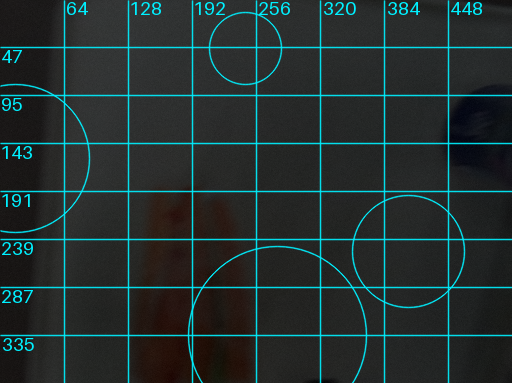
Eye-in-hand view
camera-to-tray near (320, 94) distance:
30.6 cm.
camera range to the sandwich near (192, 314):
22.6 cm.
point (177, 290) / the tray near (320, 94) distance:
13.1 cm.
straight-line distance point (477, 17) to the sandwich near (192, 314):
20.8 cm.
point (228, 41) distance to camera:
29.3 cm.
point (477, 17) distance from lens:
30.9 cm.
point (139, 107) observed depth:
29.4 cm.
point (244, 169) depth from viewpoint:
30.9 cm.
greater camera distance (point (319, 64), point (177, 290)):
Point (319, 64).
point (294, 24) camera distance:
29.6 cm.
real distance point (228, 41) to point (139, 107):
5.6 cm.
